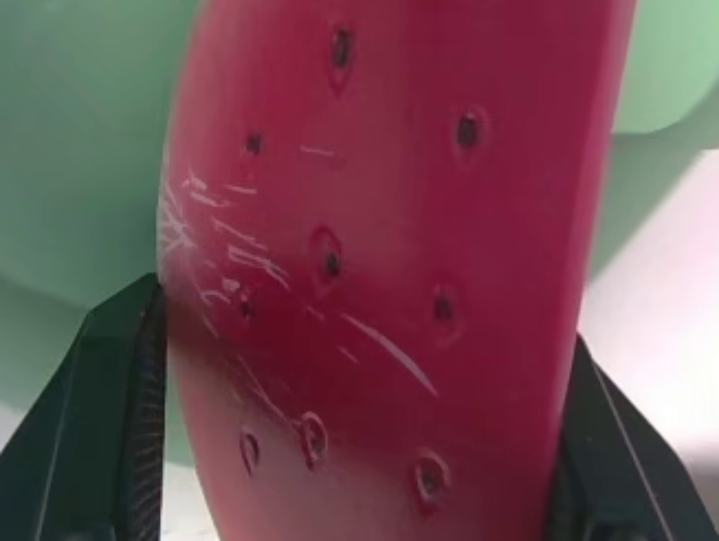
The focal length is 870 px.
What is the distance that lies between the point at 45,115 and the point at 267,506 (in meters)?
0.067

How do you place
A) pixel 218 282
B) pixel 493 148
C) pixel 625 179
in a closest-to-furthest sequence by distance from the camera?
pixel 493 148 < pixel 218 282 < pixel 625 179

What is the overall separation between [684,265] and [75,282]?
0.411 ft

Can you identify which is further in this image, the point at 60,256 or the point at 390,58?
the point at 60,256

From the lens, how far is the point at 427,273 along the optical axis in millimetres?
88

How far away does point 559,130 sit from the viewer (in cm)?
7.7

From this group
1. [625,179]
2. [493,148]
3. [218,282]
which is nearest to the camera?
[493,148]

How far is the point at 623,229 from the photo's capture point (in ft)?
0.593

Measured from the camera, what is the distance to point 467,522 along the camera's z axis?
0.304ft

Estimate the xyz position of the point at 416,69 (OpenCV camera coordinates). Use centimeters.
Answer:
(0.5, -1.9, 8.4)

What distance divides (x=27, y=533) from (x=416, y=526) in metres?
0.042

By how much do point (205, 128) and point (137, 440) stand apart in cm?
4.1

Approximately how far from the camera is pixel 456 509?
9.3 cm

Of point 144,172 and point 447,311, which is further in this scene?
point 144,172

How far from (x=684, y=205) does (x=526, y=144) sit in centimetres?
11.9

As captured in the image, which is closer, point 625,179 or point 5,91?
point 5,91

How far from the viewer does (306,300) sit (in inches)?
3.97

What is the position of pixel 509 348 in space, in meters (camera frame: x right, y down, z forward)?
(0.014, 0.007, 0.085)

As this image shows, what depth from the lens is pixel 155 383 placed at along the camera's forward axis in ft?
0.353

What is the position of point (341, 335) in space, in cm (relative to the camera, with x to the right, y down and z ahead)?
(-0.2, 0.7, 9.8)

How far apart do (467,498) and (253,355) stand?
0.033 m

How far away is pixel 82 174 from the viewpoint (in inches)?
5.27

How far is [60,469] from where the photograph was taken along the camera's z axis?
0.082 m
